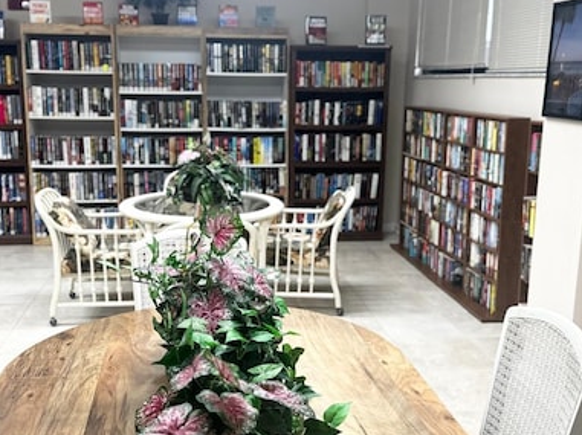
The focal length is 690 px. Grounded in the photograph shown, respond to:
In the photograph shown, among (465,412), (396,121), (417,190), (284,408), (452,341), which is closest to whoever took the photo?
(284,408)

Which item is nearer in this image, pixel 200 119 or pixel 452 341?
pixel 452 341

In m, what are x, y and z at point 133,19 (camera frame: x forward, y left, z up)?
(6.16, 1.42, 1.79)

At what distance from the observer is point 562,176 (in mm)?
3224

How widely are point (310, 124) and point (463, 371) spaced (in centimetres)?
331

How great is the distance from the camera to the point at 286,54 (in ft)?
20.9

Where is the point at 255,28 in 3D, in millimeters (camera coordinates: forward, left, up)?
(6276, 322, 1726)

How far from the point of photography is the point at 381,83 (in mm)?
6467

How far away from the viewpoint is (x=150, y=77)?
624 cm

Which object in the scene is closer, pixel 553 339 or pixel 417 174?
pixel 553 339

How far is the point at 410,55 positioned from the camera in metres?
6.88

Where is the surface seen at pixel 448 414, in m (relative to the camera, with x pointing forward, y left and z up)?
(1.56, -0.35, -0.44)

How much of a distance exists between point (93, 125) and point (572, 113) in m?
4.75

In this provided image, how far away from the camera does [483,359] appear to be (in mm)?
3861

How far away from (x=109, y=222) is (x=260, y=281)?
4776 millimetres

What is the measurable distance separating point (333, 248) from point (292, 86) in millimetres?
2315

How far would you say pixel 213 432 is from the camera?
113cm

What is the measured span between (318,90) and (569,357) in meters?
5.19

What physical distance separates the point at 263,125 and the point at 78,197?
1845mm

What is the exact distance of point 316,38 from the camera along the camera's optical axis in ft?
21.0

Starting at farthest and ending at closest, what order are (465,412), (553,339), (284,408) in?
1. (465,412)
2. (553,339)
3. (284,408)

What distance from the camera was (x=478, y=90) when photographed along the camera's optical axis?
537cm

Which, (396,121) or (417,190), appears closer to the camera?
(417,190)
